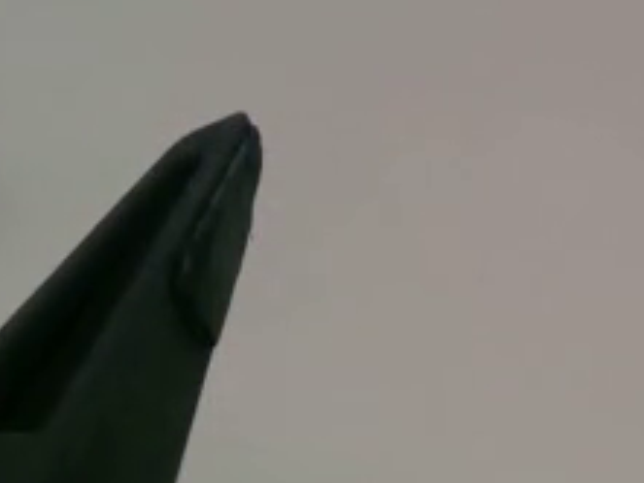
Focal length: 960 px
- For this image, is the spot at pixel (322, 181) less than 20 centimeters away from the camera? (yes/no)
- No.
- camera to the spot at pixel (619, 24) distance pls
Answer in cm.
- 56.6 centimeters.
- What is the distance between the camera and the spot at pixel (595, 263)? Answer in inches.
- 16.5 inches.
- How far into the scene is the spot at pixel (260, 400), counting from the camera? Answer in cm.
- 39.4 centimeters.
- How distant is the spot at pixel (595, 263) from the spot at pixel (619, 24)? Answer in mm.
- 215 millimeters.
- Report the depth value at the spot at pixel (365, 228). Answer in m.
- 0.454 meters.
